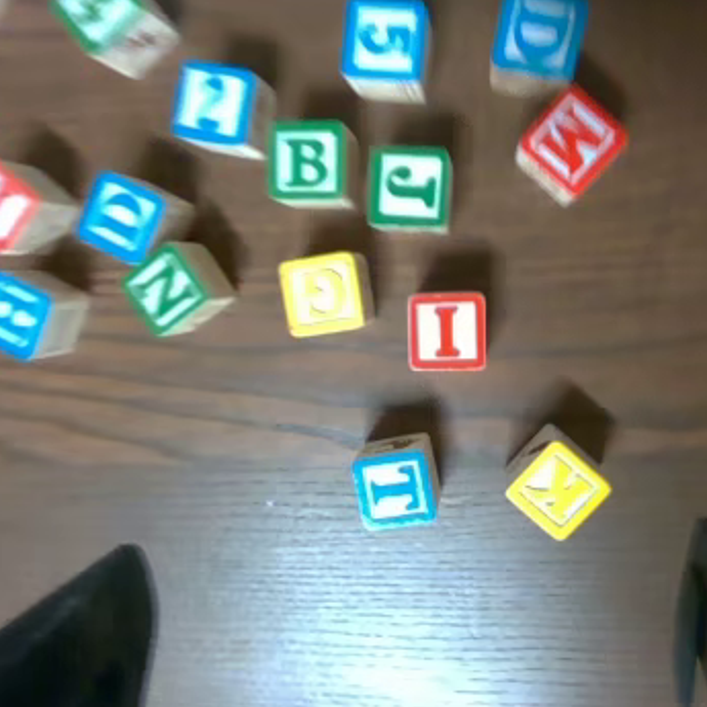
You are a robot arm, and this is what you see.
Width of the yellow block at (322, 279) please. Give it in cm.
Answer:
3.3 centimetres
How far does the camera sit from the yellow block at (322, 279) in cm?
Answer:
26.2 centimetres
